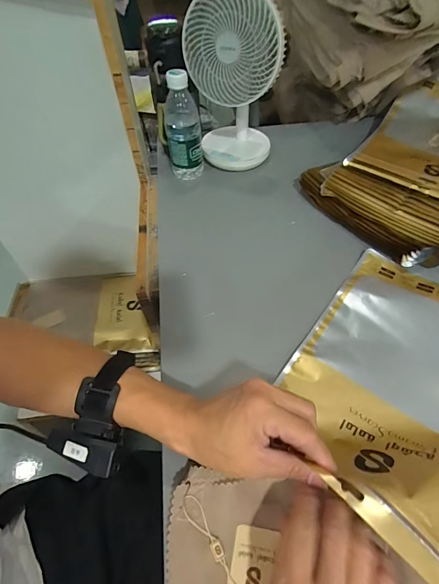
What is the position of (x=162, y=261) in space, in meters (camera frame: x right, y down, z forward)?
(-0.093, -0.051, 0.570)

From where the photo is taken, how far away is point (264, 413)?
282 millimetres

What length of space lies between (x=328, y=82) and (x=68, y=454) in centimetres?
73.6

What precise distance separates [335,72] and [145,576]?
0.793 metres

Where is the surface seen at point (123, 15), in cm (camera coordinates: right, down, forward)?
(-56.9, -164.9, 205.3)

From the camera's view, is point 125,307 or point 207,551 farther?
point 125,307

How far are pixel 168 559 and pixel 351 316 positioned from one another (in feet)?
1.058

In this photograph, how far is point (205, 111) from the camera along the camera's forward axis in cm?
101.2

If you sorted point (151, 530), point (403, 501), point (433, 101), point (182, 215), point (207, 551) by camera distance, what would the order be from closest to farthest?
point (403, 501), point (207, 551), point (151, 530), point (182, 215), point (433, 101)

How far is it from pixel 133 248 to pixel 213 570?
680 millimetres

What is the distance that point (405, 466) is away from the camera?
0.308 m

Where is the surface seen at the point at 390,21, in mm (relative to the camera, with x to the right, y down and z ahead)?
(271, -429, 524)

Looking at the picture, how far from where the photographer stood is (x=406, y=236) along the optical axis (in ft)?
1.649

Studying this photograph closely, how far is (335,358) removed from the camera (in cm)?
41.4

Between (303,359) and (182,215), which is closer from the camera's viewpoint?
(303,359)

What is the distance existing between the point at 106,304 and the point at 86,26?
1.726ft

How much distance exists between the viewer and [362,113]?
0.750 meters

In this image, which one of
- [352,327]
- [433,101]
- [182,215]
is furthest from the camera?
[433,101]

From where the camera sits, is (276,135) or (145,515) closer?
(145,515)

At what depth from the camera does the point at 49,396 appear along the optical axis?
1.071 feet

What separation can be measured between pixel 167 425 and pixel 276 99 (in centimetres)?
113.4

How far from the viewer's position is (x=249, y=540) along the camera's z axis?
0.970 feet

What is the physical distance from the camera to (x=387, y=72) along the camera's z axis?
2.049 ft
